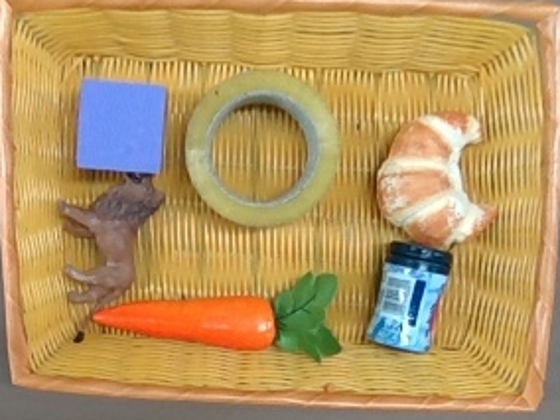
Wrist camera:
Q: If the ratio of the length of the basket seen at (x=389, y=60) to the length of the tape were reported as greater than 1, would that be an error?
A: no
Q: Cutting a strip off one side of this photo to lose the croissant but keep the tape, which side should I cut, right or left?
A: right
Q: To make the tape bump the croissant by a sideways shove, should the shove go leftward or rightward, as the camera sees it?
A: rightward
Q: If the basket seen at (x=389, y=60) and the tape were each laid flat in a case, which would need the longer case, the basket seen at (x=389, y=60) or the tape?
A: the basket
